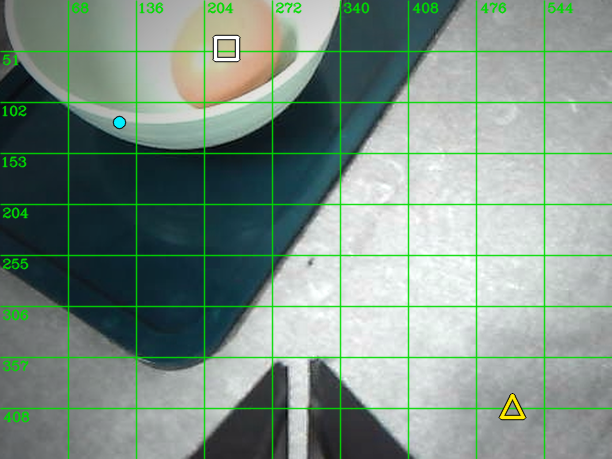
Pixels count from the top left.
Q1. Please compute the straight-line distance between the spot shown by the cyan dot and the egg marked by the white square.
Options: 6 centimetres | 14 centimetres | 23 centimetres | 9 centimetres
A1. 6 centimetres

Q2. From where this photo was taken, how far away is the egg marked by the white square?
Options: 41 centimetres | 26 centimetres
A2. 26 centimetres

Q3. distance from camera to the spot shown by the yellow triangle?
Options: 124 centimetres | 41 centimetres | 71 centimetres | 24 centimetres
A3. 24 centimetres

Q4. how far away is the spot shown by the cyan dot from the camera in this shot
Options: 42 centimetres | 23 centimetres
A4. 23 centimetres

